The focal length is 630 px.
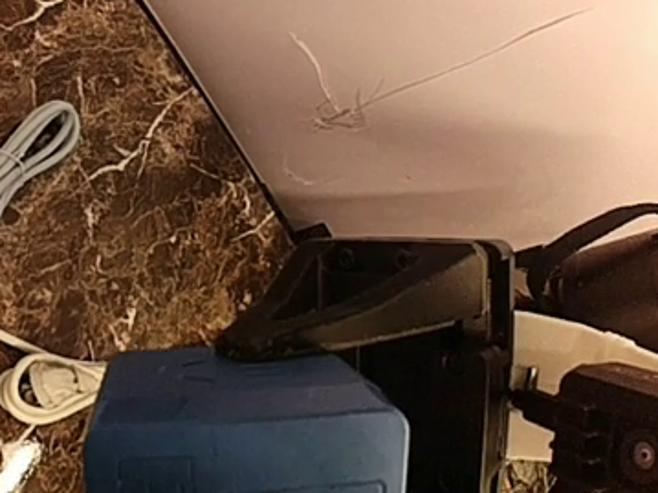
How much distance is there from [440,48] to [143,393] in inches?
22.91

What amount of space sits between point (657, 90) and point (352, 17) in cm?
32.6

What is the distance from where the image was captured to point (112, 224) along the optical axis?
0.518m

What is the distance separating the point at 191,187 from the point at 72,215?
15.4 cm

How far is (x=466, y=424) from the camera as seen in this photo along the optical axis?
0.192 metres

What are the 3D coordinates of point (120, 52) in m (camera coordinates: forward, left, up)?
(0.579, 0.200, 0.196)

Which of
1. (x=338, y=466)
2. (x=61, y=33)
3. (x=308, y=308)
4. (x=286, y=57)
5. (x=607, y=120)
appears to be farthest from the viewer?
(x=286, y=57)

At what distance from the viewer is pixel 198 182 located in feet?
2.060

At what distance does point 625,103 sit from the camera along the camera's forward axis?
0.605 m

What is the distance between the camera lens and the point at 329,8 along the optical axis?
2.076ft

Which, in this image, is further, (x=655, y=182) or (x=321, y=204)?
(x=321, y=204)

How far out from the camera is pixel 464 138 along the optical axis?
2.240ft

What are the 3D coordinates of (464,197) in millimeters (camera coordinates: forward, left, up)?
(727, -159, 58)

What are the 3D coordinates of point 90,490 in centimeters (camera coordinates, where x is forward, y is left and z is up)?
(9.7, 4.0, -4.2)

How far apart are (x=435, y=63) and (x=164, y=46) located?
288 millimetres

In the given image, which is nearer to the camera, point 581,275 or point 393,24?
point 581,275

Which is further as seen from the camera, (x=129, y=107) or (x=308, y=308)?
(x=129, y=107)

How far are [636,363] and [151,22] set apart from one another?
60.1 cm

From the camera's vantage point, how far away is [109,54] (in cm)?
56.7

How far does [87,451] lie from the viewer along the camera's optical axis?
9.8cm

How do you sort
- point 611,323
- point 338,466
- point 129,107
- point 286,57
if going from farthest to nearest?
point 286,57 → point 129,107 → point 611,323 → point 338,466

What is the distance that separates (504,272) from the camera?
200 mm

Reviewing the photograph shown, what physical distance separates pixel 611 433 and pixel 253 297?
0.518 m
